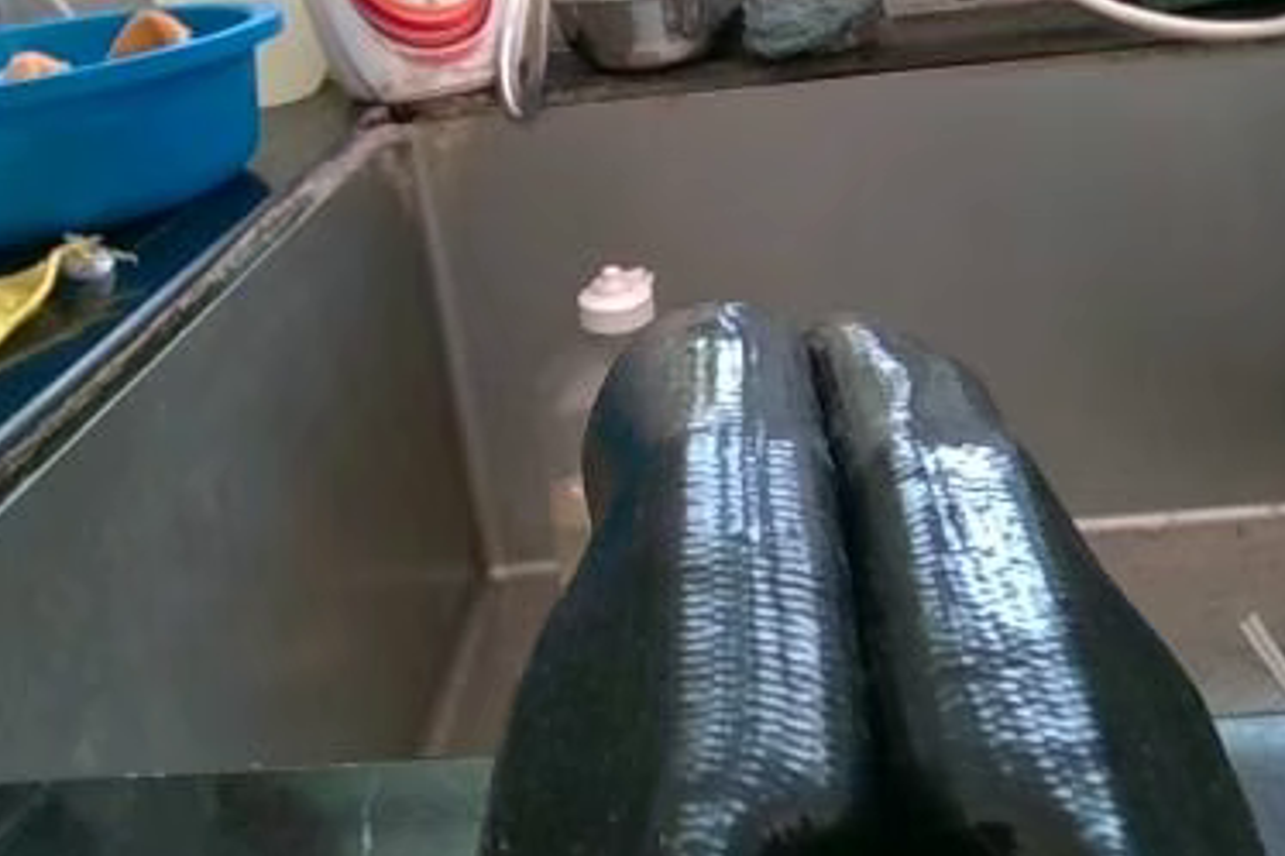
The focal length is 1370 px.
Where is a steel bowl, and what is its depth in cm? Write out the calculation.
Location: (654, 15)
Endpoints: (558, 18), (733, 18)
Size in pixels = 733 - 558 = 175 px
Actual size: about 7.3 cm
Depth = focal length * actual size / size in pixels = 1370 * 7.3 / 175 = 57.1 cm
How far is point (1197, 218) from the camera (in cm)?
57.2
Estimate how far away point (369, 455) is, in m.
0.499
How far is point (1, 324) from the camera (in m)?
0.353
